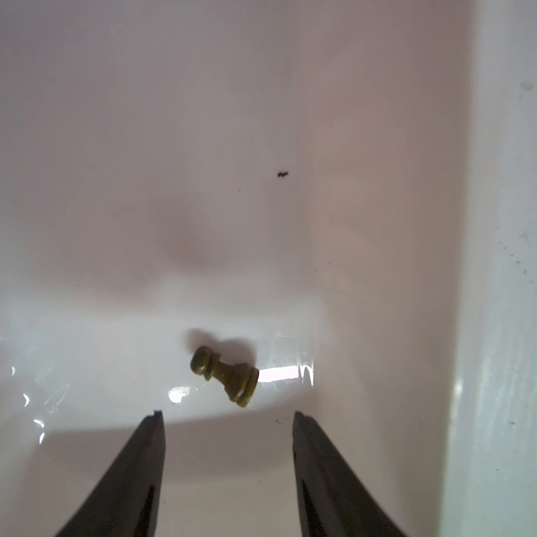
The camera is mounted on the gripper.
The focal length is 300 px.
Need depth of the gold pawn at pixel 240,375 from the camera. Answer in inches. Leave out the unit.
4.9
